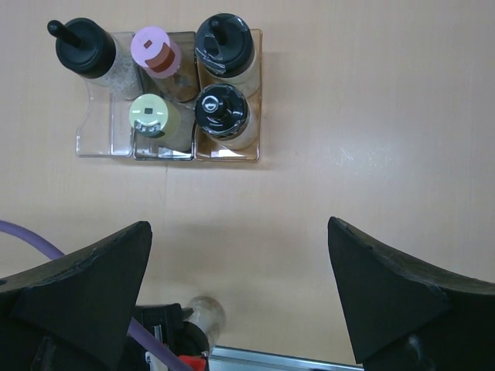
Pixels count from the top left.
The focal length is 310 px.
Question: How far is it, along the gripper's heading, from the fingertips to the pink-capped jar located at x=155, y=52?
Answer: 9.6in.

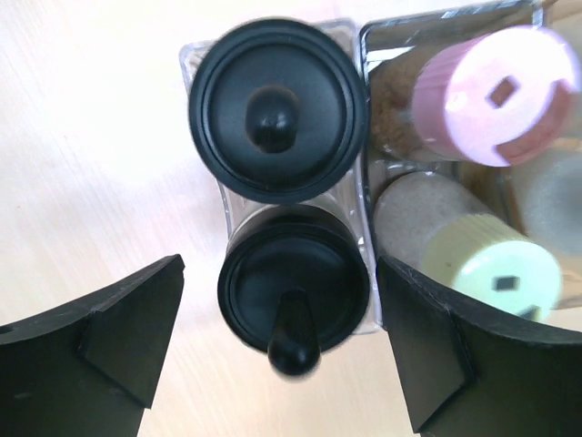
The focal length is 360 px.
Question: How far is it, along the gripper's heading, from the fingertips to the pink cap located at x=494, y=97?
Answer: 1.1in.

